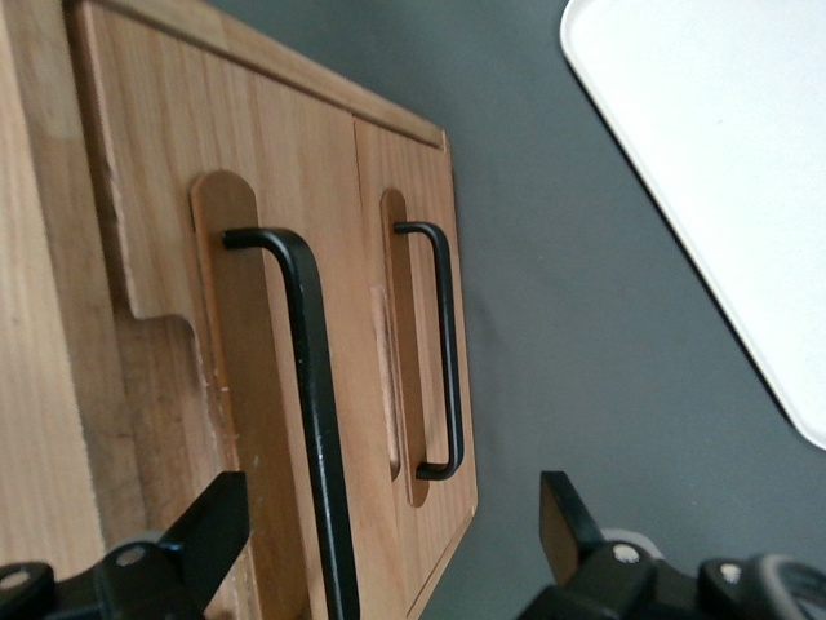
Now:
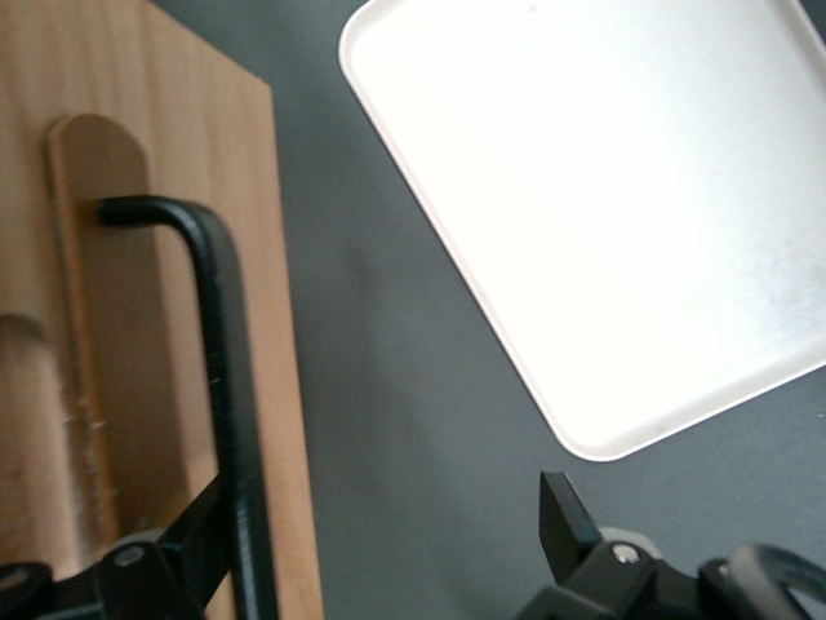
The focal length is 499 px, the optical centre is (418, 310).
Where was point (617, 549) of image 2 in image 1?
on the gripper
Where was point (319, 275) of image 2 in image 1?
[530, 254]
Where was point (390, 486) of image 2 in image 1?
[596, 461]
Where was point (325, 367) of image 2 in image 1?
[533, 343]
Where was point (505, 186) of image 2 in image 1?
[741, 158]
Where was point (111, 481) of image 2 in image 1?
moved
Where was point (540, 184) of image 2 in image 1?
[785, 153]
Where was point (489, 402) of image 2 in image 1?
[711, 382]
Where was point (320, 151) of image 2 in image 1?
[535, 132]
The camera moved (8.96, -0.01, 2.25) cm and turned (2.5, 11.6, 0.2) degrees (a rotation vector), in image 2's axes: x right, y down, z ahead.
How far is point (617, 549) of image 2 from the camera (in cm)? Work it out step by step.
Match in image 1: it moves with the camera, so can't triangulate
Depth ≈ 9.7 cm
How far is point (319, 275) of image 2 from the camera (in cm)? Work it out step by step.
Match in image 1: (530, 254)
Lens distortion: small
Without the rotation = (530, 254) rotated by (-2.5, -11.6, -0.2) degrees = (427, 277)
Parallax in x = 427 - 319 = 108 px
Pixels from centre = 427 - 418 = 9 px
Depth = (focal length · move right - pixels from centre · move ahead) / parallax = (499 · 8.96 - 9 · 2.25) / 108 = (4471.04 - 20.25) / 108 = 4450.79 / 108 = 41.2 cm
